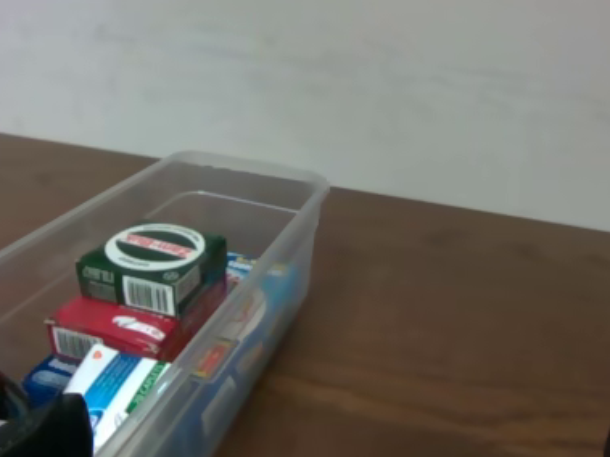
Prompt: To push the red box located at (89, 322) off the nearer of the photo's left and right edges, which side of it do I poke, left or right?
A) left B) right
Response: B

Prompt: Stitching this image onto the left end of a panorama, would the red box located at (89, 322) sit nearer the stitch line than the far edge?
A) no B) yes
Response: A

